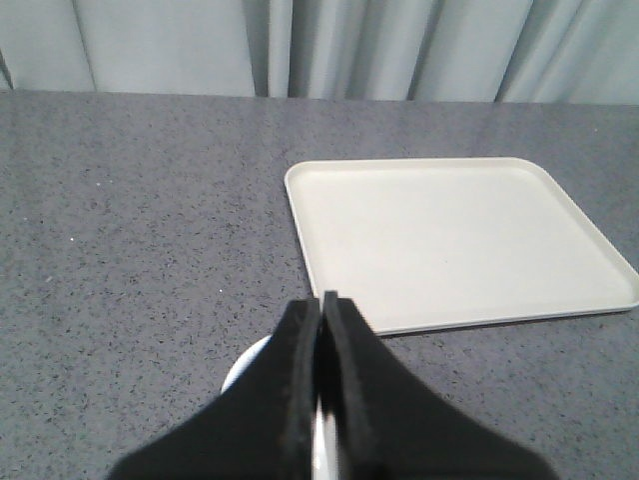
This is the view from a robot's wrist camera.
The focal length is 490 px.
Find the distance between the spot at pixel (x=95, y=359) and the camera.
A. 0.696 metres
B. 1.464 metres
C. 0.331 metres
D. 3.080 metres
C
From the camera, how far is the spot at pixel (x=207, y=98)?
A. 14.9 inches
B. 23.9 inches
B
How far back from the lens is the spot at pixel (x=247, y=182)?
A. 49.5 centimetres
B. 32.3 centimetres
A
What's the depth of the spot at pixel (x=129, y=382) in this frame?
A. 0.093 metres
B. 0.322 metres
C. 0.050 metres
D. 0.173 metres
B
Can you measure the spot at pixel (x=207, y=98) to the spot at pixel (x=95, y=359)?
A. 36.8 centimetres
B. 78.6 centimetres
A
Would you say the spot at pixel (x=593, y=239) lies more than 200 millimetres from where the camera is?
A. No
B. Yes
B
